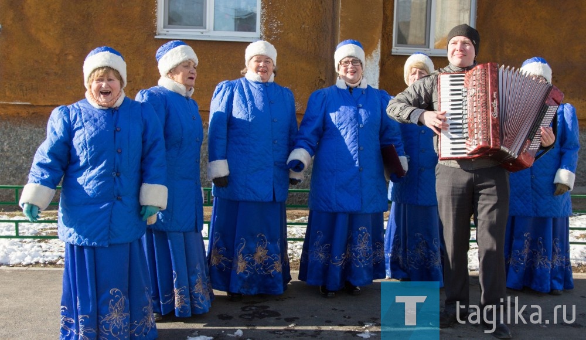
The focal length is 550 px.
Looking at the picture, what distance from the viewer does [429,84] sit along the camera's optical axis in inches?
159

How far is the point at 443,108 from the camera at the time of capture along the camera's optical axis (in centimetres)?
371

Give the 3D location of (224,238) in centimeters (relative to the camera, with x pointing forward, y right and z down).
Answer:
(459, -57, 57)

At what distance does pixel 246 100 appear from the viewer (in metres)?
4.52

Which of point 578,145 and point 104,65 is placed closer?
point 104,65

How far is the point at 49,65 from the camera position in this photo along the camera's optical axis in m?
8.21

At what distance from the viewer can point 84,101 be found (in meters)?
3.49

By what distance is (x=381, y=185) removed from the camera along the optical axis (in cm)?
474

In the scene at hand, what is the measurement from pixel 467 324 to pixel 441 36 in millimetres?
6386

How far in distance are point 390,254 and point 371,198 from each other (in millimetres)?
810

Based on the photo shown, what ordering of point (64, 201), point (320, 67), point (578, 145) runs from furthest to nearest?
point (320, 67), point (578, 145), point (64, 201)

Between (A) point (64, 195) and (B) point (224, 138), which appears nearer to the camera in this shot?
(A) point (64, 195)

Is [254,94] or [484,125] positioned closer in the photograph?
[484,125]

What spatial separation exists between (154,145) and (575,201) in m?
7.67

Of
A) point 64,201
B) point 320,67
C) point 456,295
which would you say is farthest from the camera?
point 320,67

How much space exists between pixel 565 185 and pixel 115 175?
370 centimetres

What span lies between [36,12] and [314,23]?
4.12 meters

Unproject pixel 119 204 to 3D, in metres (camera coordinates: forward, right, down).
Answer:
(3.42, -1.07, 0.22)

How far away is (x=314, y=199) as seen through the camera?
188 inches

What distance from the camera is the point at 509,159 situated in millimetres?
3666

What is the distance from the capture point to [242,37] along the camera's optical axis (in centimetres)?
845

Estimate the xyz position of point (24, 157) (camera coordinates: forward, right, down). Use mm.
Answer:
(8375, -4063, -191)

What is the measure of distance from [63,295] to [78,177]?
2.43ft
